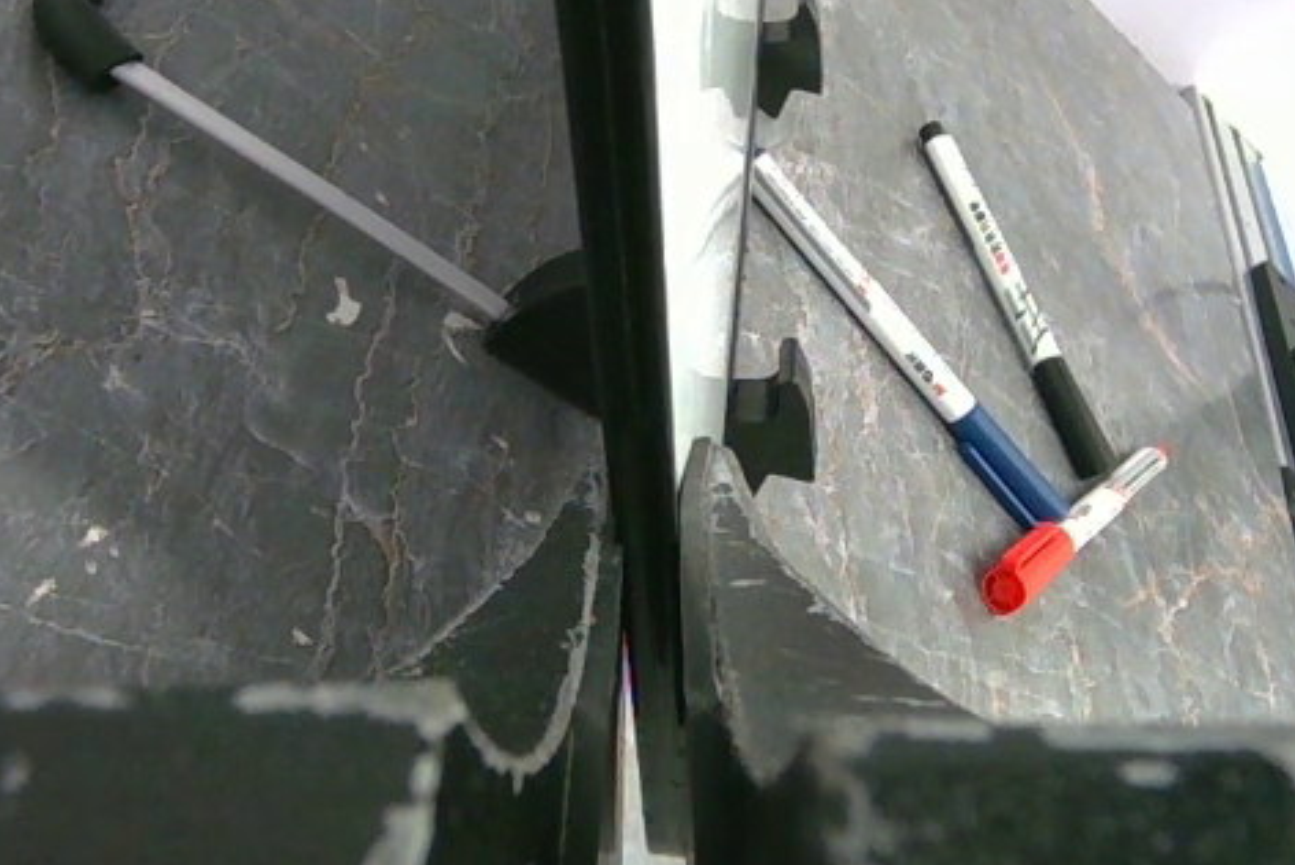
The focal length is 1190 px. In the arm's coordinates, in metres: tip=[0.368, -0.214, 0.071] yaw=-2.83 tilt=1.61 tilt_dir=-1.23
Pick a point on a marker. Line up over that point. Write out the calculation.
Marker: at (1052, 374)
Spot straight below the gripper: (421, 664)
Offset right in the image ≈ 0.205 m
Offset up in the image ≈ 0.161 m
Image right, in the arm's axes = (cos(yaw), sin(yaw)) = (cos(-2.83), sin(-2.83)) = (-0.952, -0.307)
Image up, in the arm's axes = (-sin(yaw), cos(yaw)) = (0.307, -0.952)
Move = offset right * image right + offset up * image up = 0.205 * (-0.952, -0.307) + 0.161 * (0.307, -0.952) = (-0.146, -0.216) m
New position = tip + move = (0.368, -0.214) + (-0.146, -0.216) = (0.222, -0.430) m
Distance to move = sqrt((-0.146)^2 + (-0.216)^2) = 0.261 m
Lined up already (within 0.02 m)? 0.261 >= 0.02, so no
